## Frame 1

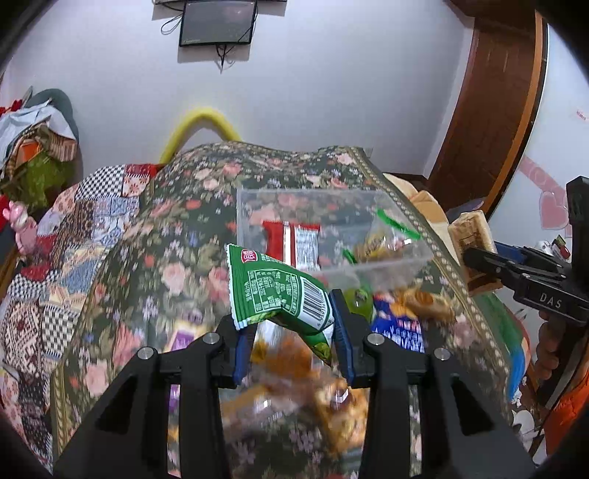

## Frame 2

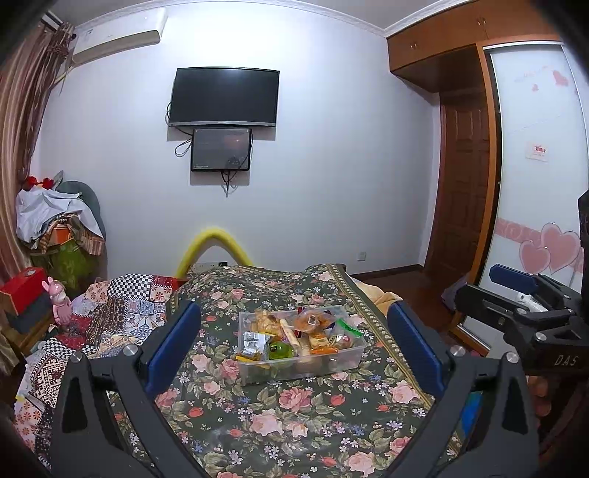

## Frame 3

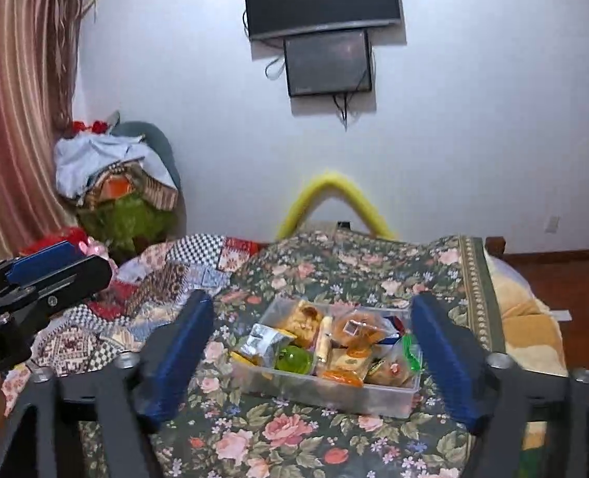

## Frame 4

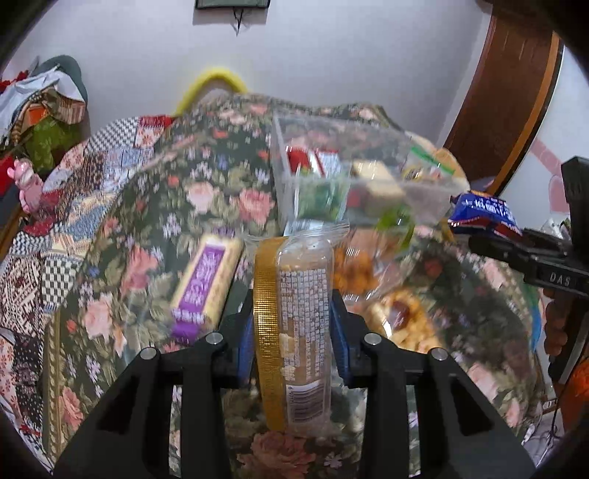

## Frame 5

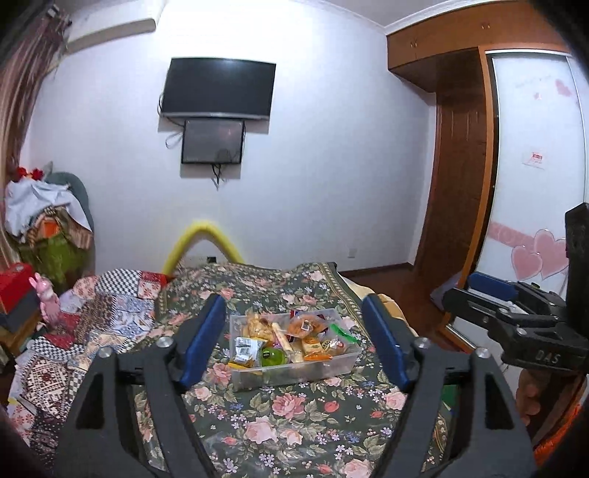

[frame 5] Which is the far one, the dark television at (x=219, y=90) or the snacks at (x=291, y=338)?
dark television

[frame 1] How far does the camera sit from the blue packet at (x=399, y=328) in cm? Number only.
20.7

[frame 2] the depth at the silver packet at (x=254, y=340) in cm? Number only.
38.5

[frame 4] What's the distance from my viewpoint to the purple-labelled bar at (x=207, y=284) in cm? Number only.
18.0

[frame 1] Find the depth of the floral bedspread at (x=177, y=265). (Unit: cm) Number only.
28.6

